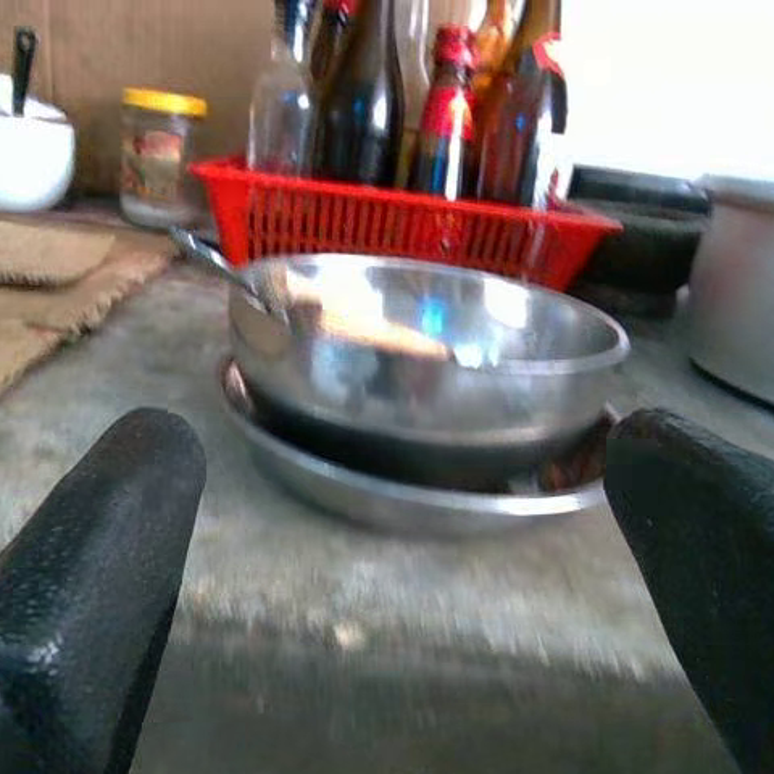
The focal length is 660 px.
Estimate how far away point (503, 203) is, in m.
0.48
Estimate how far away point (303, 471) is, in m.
0.20
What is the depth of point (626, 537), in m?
0.10
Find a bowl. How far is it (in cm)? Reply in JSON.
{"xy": [410, 418], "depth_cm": 20.3}
